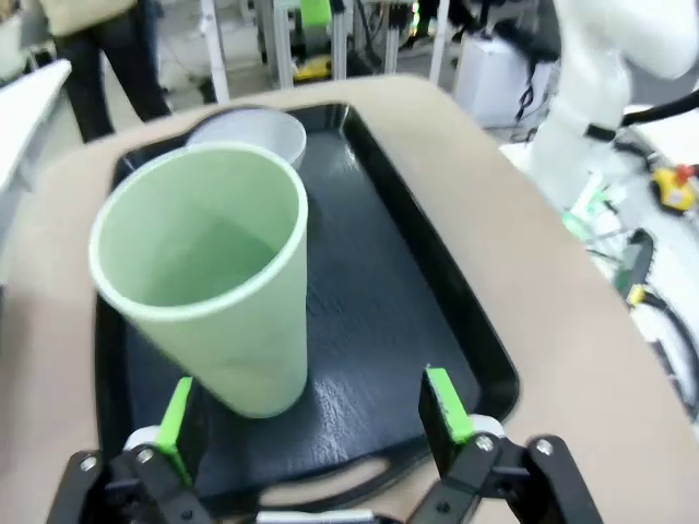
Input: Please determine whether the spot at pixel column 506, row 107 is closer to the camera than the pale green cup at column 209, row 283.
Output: No
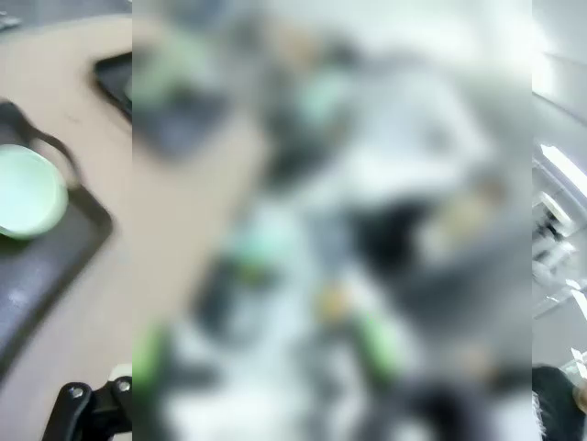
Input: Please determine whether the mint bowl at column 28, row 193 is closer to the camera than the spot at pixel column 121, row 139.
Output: Yes
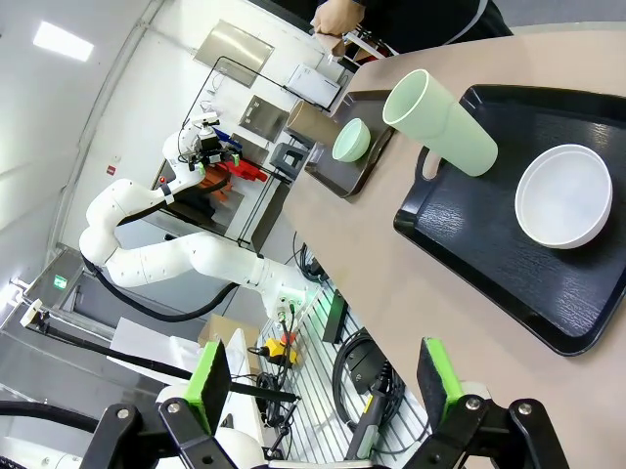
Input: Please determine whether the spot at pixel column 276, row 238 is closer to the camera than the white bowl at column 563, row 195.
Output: No
